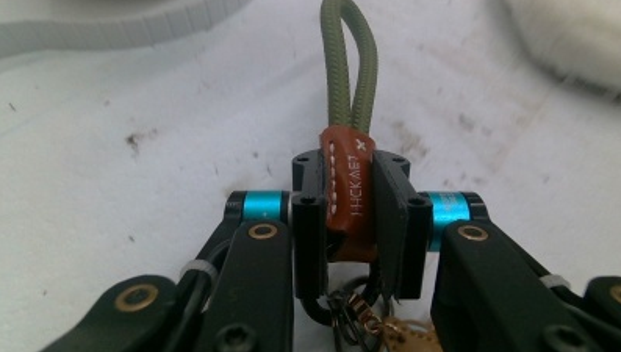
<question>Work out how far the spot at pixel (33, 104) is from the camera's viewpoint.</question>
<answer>Its depth is about 0.151 meters.</answer>
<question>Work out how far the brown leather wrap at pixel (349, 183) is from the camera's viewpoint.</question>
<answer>Its depth is about 0.099 meters.</answer>
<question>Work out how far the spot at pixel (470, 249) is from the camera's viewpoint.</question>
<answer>Its depth is about 0.067 meters.</answer>
